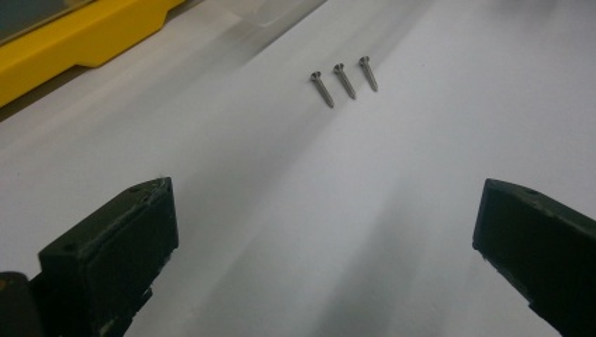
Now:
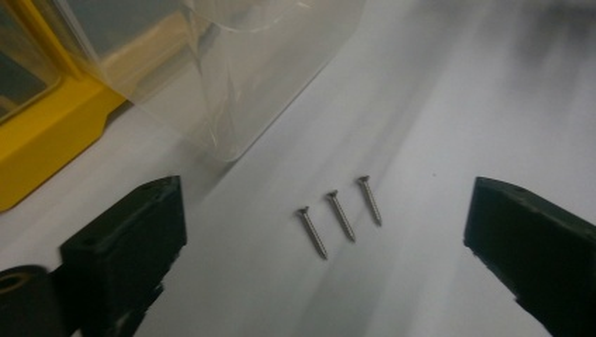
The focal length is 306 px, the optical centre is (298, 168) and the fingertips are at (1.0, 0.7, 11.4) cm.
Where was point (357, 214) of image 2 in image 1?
[359, 82]
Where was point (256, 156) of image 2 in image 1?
[286, 41]
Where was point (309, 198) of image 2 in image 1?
[322, 70]
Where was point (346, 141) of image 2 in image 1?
[353, 38]
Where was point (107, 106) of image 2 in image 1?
[169, 1]
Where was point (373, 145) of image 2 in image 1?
[374, 42]
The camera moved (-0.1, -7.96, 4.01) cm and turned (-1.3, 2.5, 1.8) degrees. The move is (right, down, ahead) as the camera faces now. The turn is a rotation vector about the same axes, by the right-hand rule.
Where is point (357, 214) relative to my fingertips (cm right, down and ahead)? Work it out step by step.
Match in image 1: (359, 82)
Lens distortion: small
With the camera's turn undone = (359, 82) rotated by (1.3, -2.5, -1.8) degrees = (343, 73)
Shift in y = 73 - 214 = -141 px
Pixels from centre = 73 - 168 = -95 px
Depth = (focal length · move down - pixels from centre · move ahead) / shift = (306 · (-7.96) - (-95) · 4.01) / (-141) = (-2435.76 - (-380.95)) / (-141) = -2054.81 / (-141) = 14.6 cm
Right of the camera = (x - centre x) · depth / focal length = (357 - 298) · 14.6 / 306 = 2.8 cm
Down from the camera = (y - centre y) · depth / focal length = (214 - 168) · 14.6 / 306 = 2.2 cm
Offset = (right, down, depth) - fingertips = (2.8, 2.2, 14.6) - (1.0, 0.7, 11.4) = (1.8, 1.5, 3.2) cm
Between the fingers? no
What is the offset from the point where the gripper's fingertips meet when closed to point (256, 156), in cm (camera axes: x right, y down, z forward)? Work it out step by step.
Match in image 1: (286, 41)
Lens distortion: small
With the camera's turn undone = (286, 41) rotated by (1.3, -2.5, -1.8) degrees = (268, 33)
Shift in y = 33 - 156 = -123 px
Pixels from centre = 33 - 168 = -135 px
Depth = (focal length · move down - pixels from centre · move ahead) / shift = (306 · (-7.96) - (-135) · 4.01) / (-123) = (-2435.76 - (-541.35)) / (-123) = -1894.41 / (-123) = 15.4 cm
Right of the camera = (x - centre x) · depth / focal length = (256 - 298) · 15.4 / 306 = -2.1 cm
Down from the camera = (y - centre y) · depth / focal length = (156 - 168) · 15.4 / 306 = -0.6 cm
Offset = (right, down, depth) - fingertips = (-2.1, -0.6, 15.4) - (1.0, 0.7, 11.4) = (-3.1, -1.3, 4.0) cm
Between the fingers? no
